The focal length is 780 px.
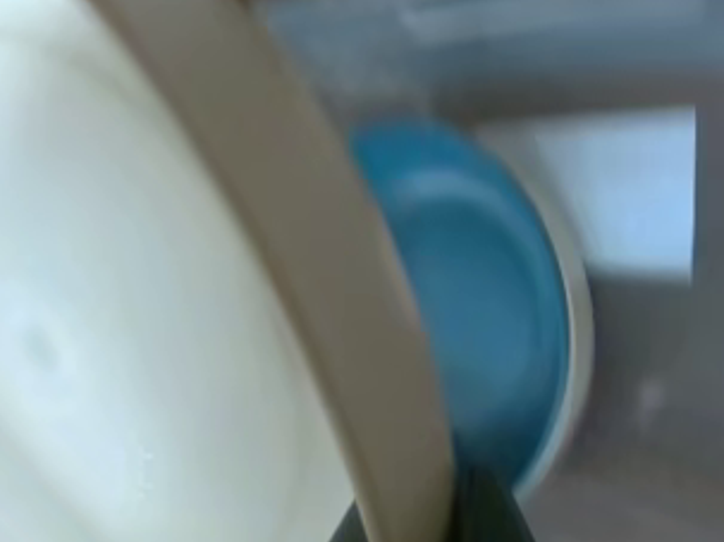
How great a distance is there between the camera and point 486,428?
0.392 metres

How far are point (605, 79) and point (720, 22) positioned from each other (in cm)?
5.9

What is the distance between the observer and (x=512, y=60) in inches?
15.93

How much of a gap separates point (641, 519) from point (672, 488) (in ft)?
0.076

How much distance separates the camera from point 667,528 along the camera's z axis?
13.77 inches

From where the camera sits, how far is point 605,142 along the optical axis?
14.39 inches

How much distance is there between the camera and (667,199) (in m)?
0.344

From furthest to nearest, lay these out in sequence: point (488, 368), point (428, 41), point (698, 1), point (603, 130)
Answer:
point (428, 41) → point (488, 368) → point (603, 130) → point (698, 1)

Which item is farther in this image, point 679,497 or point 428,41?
point 428,41

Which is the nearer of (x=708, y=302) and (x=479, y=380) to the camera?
(x=708, y=302)

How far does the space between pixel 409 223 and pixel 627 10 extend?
16.0 cm

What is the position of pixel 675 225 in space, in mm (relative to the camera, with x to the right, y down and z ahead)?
(142, -21, 342)

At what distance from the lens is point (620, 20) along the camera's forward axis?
35.8 cm

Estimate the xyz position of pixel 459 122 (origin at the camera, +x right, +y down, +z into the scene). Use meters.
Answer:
(0.056, -0.084, 0.433)

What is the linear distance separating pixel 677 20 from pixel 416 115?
16.4 centimetres

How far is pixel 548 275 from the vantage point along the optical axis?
1.201ft

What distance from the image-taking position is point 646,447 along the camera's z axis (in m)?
0.356

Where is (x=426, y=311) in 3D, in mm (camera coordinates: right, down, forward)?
(37, 22, 430)

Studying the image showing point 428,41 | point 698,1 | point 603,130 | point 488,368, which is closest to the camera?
point 698,1

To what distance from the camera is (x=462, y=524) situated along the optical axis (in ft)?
0.255

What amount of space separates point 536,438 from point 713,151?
0.498 feet

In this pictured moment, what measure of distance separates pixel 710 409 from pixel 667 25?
174 mm

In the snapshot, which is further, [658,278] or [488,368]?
[488,368]
